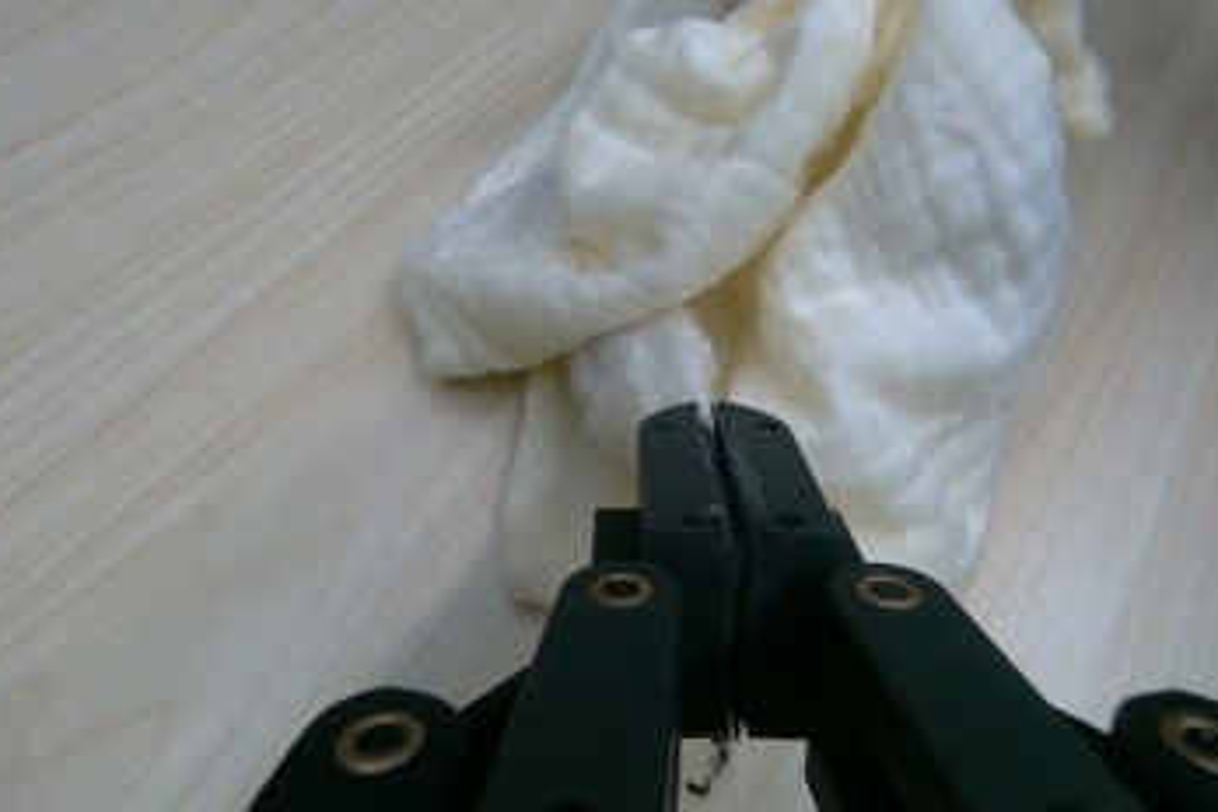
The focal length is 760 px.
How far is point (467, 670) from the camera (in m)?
0.134
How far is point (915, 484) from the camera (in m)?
0.119
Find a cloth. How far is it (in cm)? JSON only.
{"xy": [841, 225], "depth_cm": 10.8}
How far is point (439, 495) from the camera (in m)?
0.149
